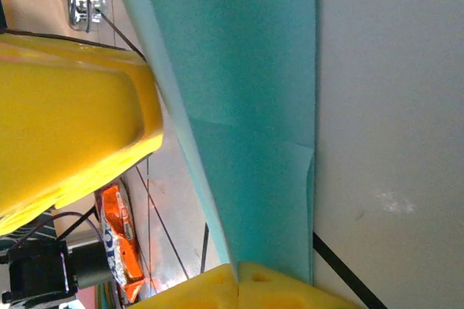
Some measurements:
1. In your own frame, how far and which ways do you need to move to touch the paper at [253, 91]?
right: 0.3 cm, then up: 5.7 cm, then back: 0.4 cm
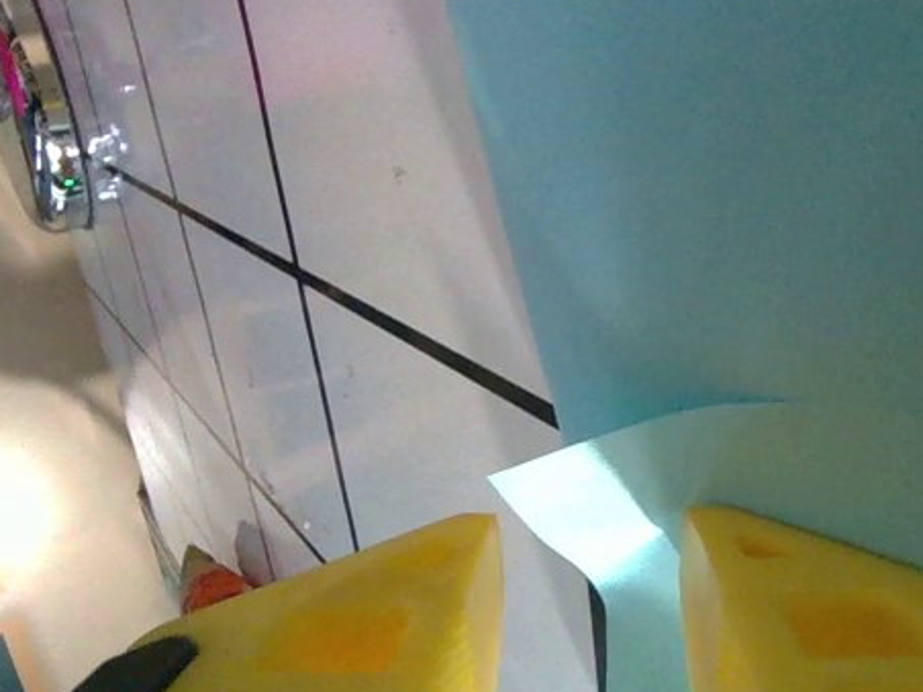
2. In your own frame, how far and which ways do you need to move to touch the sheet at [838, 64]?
right: 2.0 cm, then up: 5.7 cm, then back: 0.2 cm
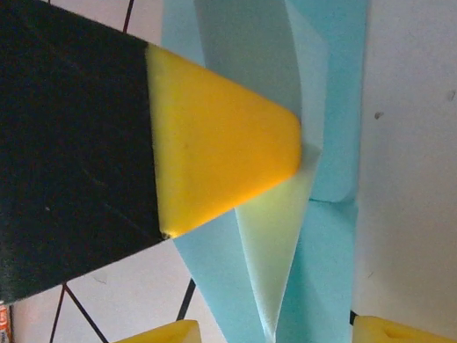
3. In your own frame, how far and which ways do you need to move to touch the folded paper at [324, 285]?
right: 1.6 cm, then up: 0.3 cm, then forward: 1.7 cm
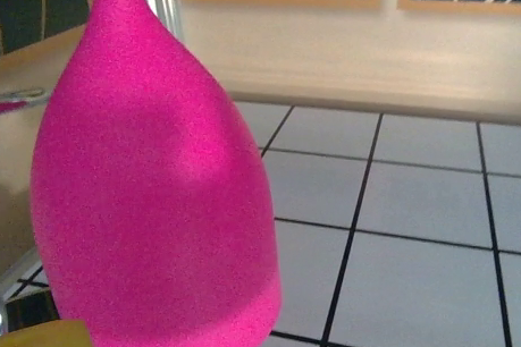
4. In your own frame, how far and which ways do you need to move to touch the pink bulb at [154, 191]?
left: 4.1 cm, then up: 1.7 cm, then forward: 3.6 cm
